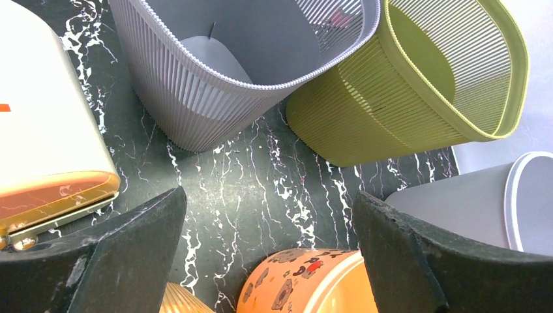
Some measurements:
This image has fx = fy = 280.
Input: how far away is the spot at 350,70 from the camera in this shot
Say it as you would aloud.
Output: Fifteen inches.
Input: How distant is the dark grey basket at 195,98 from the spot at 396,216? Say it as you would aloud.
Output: Eight inches.
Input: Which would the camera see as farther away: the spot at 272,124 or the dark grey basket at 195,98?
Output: The spot at 272,124.
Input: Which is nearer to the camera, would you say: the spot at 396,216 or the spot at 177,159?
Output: The spot at 396,216.
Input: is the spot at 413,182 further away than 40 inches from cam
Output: No.
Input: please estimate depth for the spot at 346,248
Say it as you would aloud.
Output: Twenty-two inches.
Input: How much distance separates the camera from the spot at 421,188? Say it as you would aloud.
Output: Twenty-two inches.
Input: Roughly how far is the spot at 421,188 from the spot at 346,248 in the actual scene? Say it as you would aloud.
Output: Eight inches.
